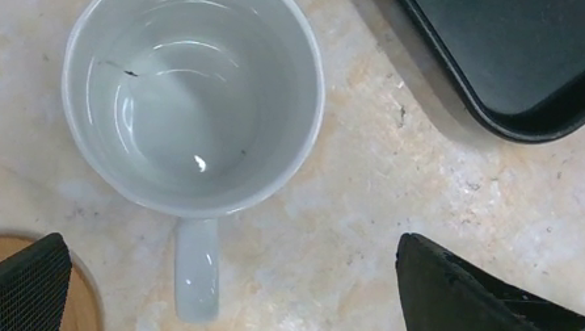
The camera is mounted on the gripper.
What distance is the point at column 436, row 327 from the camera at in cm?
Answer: 12.4 cm, roughly.
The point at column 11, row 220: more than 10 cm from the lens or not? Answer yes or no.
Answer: yes
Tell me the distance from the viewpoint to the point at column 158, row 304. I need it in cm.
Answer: About 27.1 cm from the camera.
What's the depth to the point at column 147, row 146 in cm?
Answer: It's roughly 27.3 cm from the lens.
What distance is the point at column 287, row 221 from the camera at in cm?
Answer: 28.4 cm from the camera.
